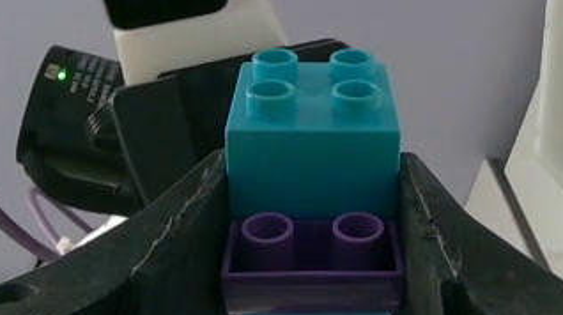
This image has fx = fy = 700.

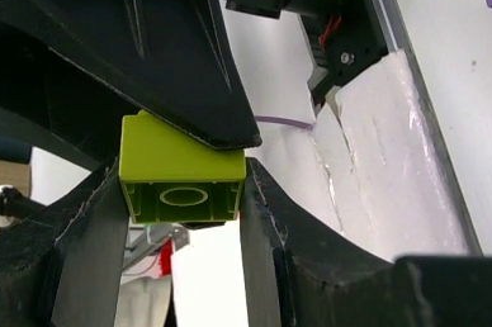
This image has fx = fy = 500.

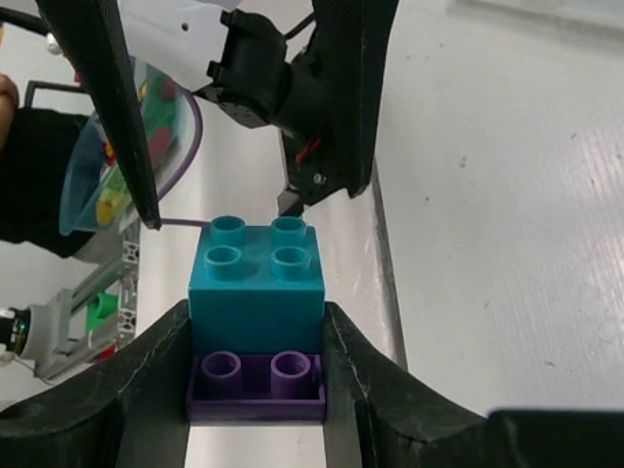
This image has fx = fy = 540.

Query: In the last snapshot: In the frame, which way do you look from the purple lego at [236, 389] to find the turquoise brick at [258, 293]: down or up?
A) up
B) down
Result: A)
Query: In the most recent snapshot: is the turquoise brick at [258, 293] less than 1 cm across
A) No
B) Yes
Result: A)
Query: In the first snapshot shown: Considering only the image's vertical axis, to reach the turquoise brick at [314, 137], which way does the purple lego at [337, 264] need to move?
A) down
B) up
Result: B)
